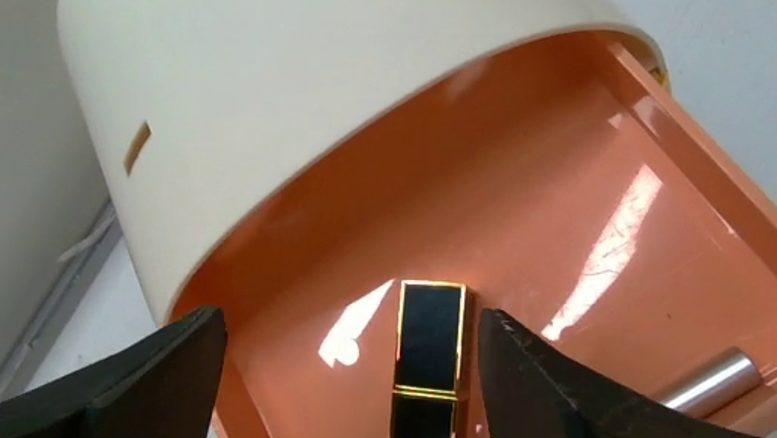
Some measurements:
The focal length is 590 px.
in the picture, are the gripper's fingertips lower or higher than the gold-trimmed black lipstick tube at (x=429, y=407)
Higher.
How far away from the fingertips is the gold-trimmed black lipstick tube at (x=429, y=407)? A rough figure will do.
6 cm.
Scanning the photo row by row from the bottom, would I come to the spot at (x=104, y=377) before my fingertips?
Yes.
